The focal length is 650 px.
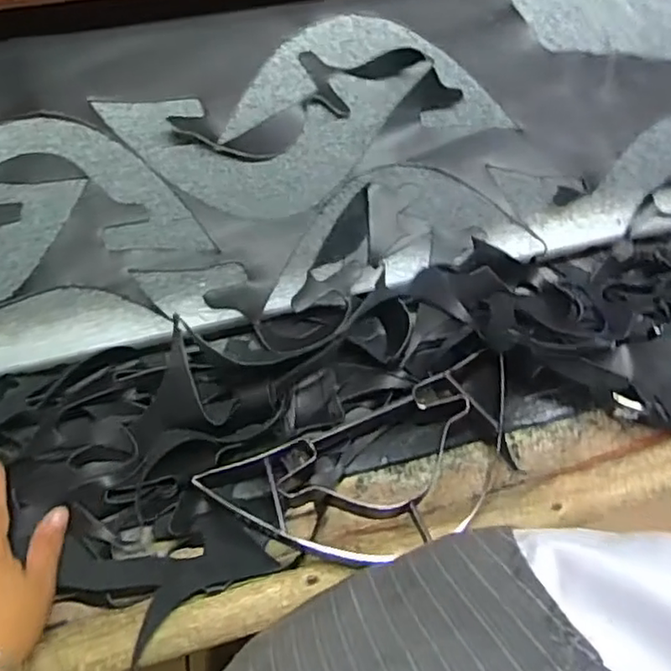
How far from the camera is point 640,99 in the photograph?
2.025 ft

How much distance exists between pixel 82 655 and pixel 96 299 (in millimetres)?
259

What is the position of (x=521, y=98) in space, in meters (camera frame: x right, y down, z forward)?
(0.174, -0.222, 0.611)

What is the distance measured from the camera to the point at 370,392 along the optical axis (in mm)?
550

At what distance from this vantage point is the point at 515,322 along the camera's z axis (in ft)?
1.730

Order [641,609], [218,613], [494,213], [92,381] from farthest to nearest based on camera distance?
1. [494,213]
2. [92,381]
3. [218,613]
4. [641,609]

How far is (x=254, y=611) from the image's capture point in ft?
1.537

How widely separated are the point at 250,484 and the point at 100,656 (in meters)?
0.157

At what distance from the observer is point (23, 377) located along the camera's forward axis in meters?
0.523

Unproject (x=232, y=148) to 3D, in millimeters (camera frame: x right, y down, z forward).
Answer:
(-87, -159, 554)

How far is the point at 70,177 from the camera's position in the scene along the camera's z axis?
0.532 metres

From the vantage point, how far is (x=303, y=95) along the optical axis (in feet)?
1.881

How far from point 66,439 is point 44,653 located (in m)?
0.150

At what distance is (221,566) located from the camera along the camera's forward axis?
49.0 centimetres

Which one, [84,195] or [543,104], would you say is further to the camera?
[543,104]

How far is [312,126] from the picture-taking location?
0.569 metres

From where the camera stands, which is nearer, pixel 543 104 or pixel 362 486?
pixel 362 486

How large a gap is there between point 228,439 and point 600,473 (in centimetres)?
30.4

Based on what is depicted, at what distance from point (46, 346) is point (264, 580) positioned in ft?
0.807

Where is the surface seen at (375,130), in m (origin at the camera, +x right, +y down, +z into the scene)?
(0.035, -0.181, 0.576)

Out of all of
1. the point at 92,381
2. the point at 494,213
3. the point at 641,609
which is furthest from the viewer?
the point at 494,213

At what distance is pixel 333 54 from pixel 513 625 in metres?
0.496

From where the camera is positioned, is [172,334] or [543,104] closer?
[172,334]
